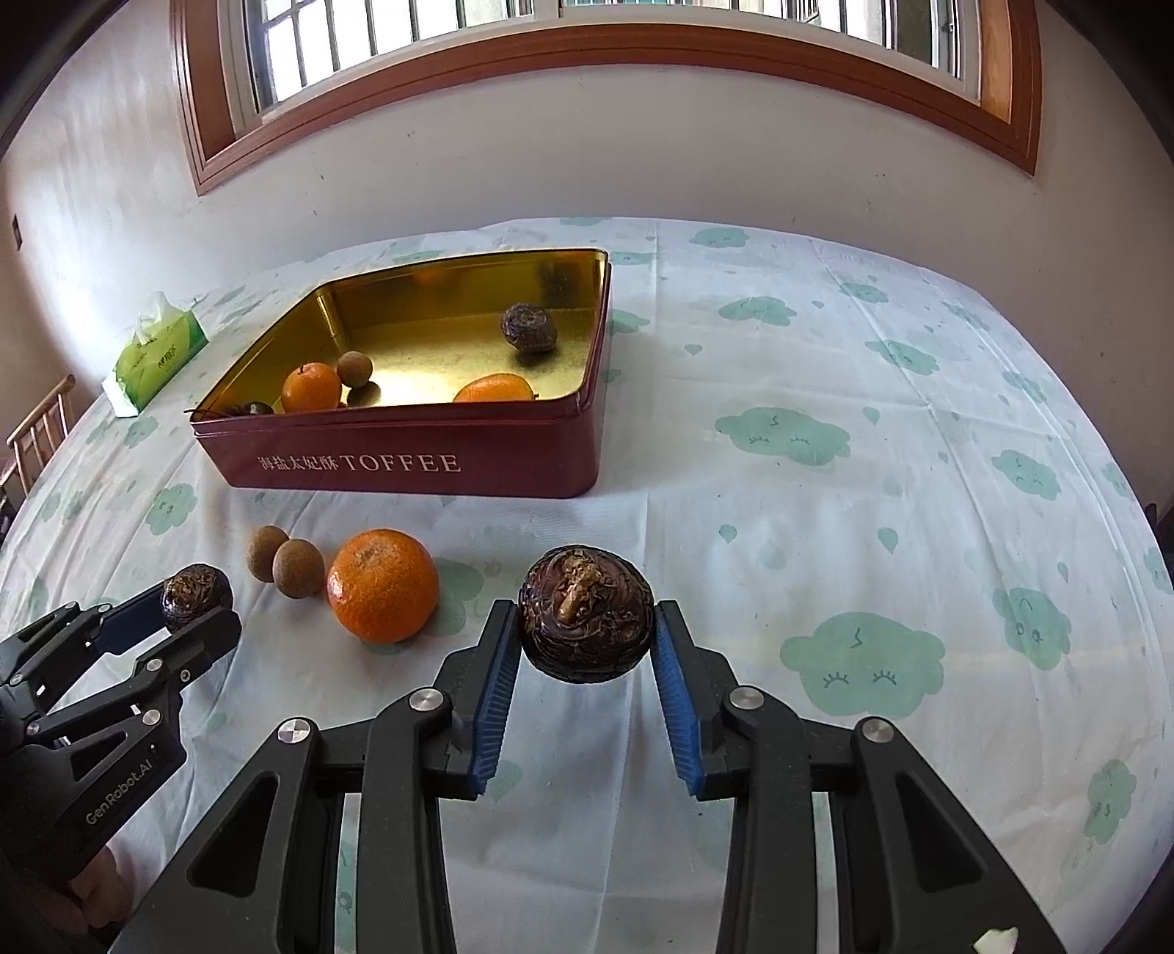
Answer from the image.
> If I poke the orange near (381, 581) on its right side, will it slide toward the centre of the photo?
no
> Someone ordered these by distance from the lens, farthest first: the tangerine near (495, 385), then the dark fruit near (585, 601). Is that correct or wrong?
correct
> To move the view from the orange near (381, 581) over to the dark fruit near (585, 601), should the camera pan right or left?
right
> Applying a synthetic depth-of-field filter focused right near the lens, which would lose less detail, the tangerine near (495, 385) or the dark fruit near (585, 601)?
the dark fruit
